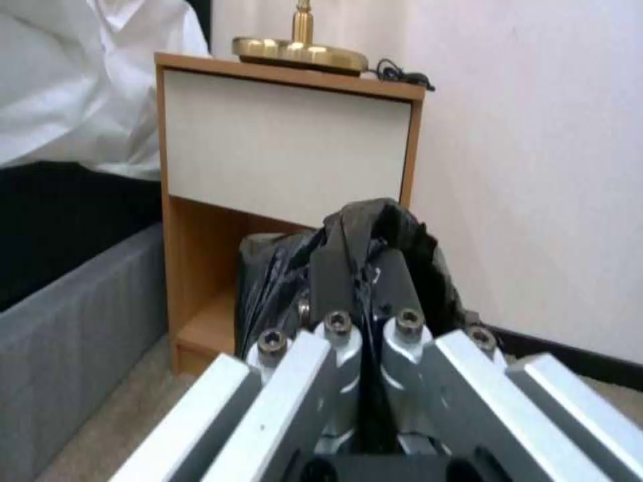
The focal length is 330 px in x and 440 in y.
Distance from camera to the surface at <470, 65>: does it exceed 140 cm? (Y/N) N
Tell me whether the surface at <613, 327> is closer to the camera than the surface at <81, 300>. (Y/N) N
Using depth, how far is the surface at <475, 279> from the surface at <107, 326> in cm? approx. 76.5 cm
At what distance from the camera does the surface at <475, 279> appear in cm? approx. 77.9 cm
